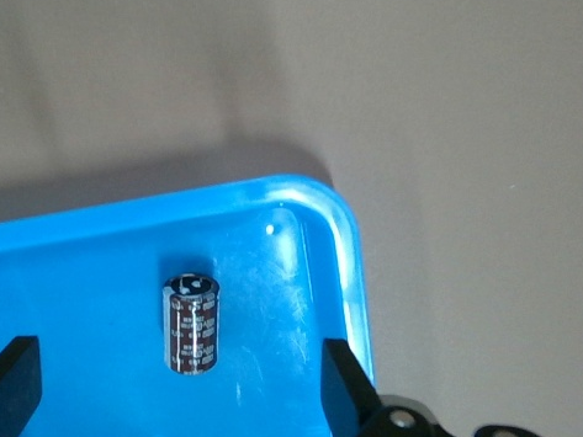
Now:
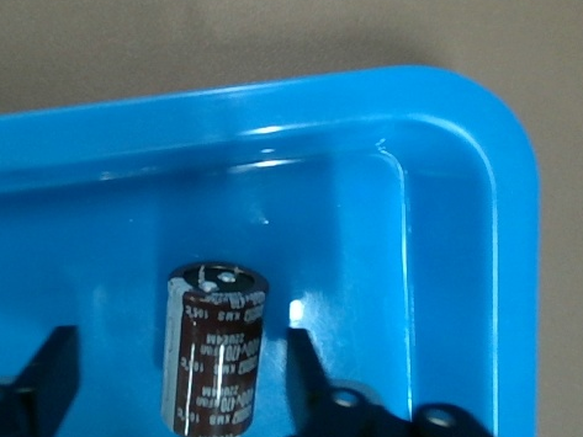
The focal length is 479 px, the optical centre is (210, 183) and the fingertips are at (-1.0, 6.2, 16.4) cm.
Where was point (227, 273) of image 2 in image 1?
[196, 281]
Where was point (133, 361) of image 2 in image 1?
[145, 326]
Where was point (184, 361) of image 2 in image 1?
[173, 331]
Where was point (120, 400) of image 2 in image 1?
[142, 352]
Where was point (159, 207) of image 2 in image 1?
[157, 243]
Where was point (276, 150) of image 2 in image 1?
[222, 210]
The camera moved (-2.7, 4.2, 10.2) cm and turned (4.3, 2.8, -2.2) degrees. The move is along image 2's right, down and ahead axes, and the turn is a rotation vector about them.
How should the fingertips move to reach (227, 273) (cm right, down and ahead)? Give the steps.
Match in image 1: (196, 281)
Lens distortion: small
With the camera's turn undone = (196, 281) rotated by (-4.3, -2.8, 2.2) degrees = (167, 318)
Shift in x = 167 - 227 = -60 px
Pixels from centre = 167 - 210 = -43 px
Depth = (focal length · move right - pixels from centre · move ahead) / shift = (479 · (-2.7) - (-43) · 10.2) / (-60) = (-1293.3 - (-438.6)) / (-60) = -854.7 / (-60) = 14.2 cm
Right of the camera = (x - centre x) · depth / focal length = (227 - 210) · 14.2 / 479 = 0.5 cm
Down from the camera = (y - centre y) · depth / focal length = (273 - 183) · 14.2 / 479 = 2.7 cm
Offset = (right, down, depth) - fingertips = (0.5, 2.7, 14.2) - (-1.0, 6.2, 16.4) = (1.5, -3.5, -2.2) cm
Would closing now pinch that exact spot? no
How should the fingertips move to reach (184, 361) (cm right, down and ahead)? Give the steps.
Match in image 1: (173, 331)
Lens distortion: small
With the camera's turn undone = (173, 331) rotated by (-4.3, -2.8, 2.2) degrees = (141, 370)
Shift in x = 141 - 184 = -43 px
Pixels from centre = 141 - 210 = -69 px
Depth = (focal length · move right - pixels from centre · move ahead) / shift = (479 · (-2.7) - (-69) · 10.2) / (-43) = (-1293.3 - (-703.8)) / (-43) = -589.5 / (-43) = 13.7 cm
Right of the camera = (x - centre x) · depth / focal length = (184 - 210) · 13.7 / 479 = -0.7 cm
Down from the camera = (y - centre y) · depth / focal length = (361 - 183) · 13.7 / 479 = 5.1 cm
Offset = (right, down, depth) - fingertips = (-0.7, 5.1, 13.7) - (-1.0, 6.2, 16.4) = (0.3, -1.1, -2.7) cm
Would closing now pinch that exact spot? maybe
